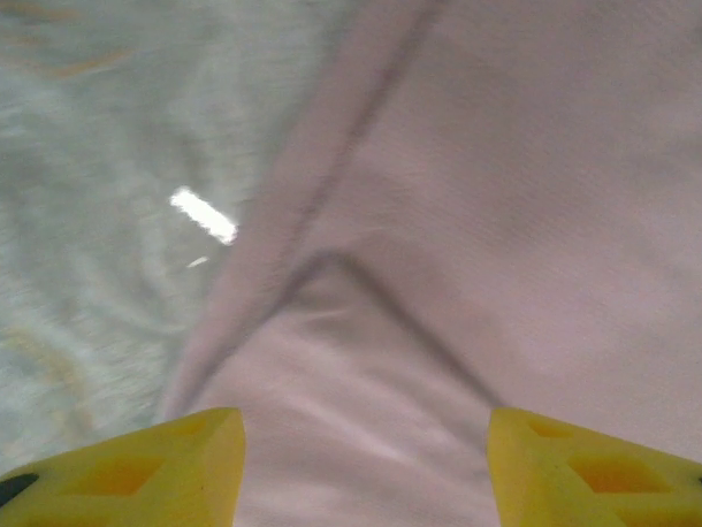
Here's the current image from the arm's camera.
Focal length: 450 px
Of the spot at pixel (x=23, y=413) and the spot at pixel (x=204, y=127), the one farther from the camera is the spot at pixel (x=23, y=413).
The camera is separated from the spot at pixel (x=493, y=293) by 12.8 cm.
The estimated depth of the spot at pixel (x=627, y=306) from the camera is 12.8 cm.
Judging by eye, the spot at pixel (x=123, y=207) is 12.0 cm from the camera.
